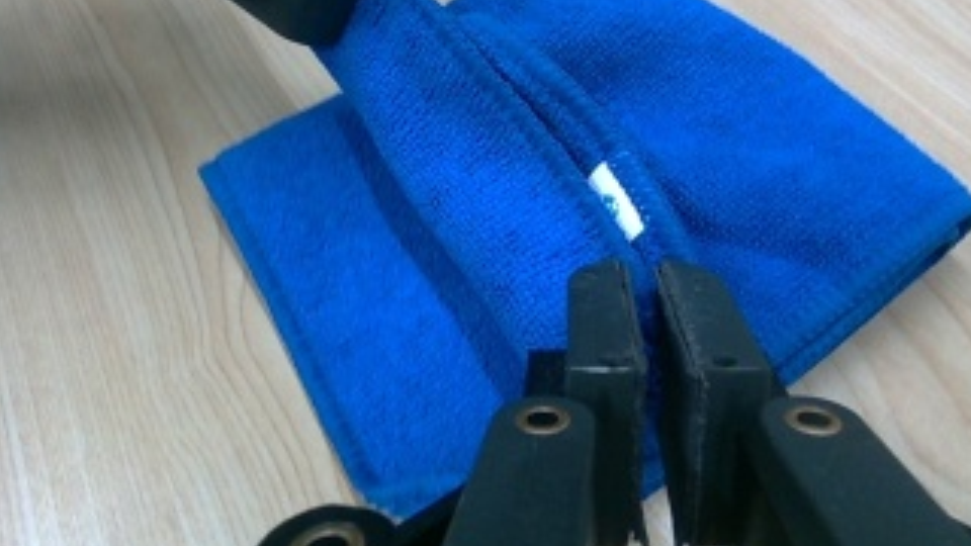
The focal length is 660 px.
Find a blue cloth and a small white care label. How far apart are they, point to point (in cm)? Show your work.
Blue cloth: at (568, 125), depth ≈ 13.1 cm
Small white care label: at (605, 186), depth ≈ 12.1 cm
Gap across the image ≈ 1.5 cm
Depth gap = 13.1 - 12.1 = 1.0 cm
Total distance = sqrt(gap across the image^2 + depth gap^2) = sqrt(1.5^2 + 1.0^2) = 1.8 cm
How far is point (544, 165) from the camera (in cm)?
12.0
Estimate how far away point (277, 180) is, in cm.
18.0
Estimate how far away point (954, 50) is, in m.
0.211
